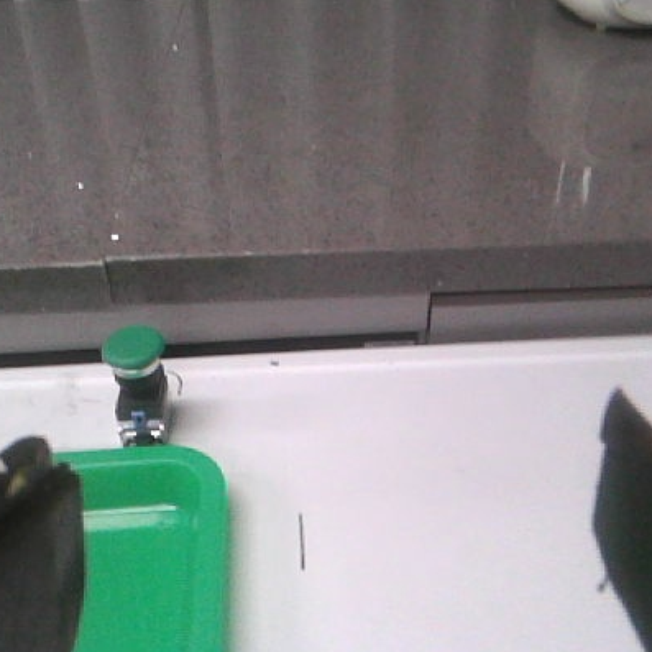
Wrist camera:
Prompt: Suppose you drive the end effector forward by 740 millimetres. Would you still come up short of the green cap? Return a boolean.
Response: False

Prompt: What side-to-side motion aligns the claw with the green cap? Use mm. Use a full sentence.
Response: The arm's lateral step to align the jaws with the green cap is 120 millimetres to the left.

